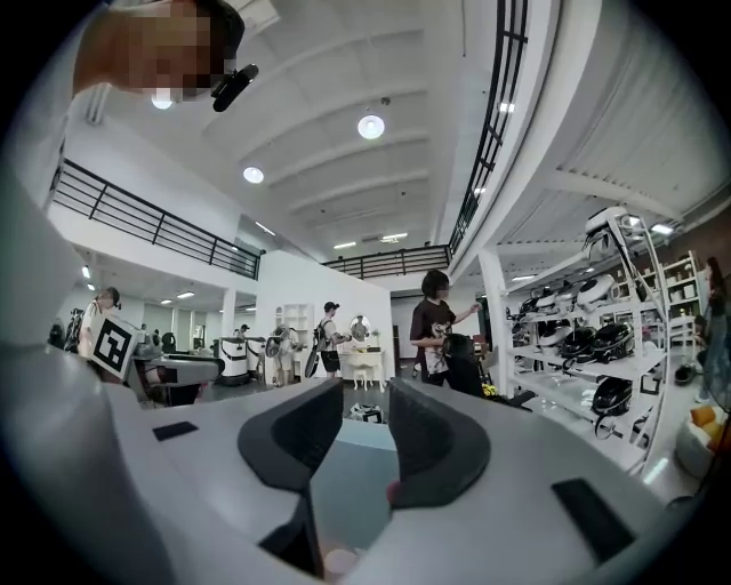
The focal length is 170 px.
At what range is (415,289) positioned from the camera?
5.095 m

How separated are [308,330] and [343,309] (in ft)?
3.121

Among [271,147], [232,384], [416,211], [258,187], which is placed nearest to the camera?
[232,384]

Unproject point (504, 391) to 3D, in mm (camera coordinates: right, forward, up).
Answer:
(2076, 1992, -1471)

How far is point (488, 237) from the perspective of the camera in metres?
2.172

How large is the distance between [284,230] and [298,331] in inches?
178.05

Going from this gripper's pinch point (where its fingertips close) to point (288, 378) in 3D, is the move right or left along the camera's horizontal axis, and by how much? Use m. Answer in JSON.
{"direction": "left", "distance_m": 1.771}

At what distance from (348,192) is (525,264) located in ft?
20.041

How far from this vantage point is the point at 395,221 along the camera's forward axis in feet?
24.204

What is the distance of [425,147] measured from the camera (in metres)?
4.084

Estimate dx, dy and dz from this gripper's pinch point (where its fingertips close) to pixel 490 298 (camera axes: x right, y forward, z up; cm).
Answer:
(193.8, 225.5, -2.2)

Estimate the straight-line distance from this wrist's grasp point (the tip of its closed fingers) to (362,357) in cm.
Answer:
329.2

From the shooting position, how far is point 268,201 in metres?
5.409

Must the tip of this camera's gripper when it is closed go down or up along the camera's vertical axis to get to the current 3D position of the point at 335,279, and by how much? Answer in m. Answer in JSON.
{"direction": "up", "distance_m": 0.398}

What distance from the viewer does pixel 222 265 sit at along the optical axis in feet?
12.905

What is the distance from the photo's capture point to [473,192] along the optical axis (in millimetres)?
2734

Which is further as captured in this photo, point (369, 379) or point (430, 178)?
point (430, 178)

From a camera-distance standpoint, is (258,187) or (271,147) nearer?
(271,147)

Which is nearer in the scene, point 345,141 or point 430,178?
point 345,141

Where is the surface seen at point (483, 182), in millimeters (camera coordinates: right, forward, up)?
(2017, 2336, 1930)

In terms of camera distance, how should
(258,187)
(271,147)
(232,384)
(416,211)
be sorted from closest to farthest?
(232,384) < (271,147) < (258,187) < (416,211)

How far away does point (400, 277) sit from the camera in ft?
17.083

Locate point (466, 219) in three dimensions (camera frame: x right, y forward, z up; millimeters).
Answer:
(2259, 3422, 1679)

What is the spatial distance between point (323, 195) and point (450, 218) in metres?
4.776

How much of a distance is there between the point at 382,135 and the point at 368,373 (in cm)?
594.2

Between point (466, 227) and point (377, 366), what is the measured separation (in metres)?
3.632

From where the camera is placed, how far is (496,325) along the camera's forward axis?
223.5 cm
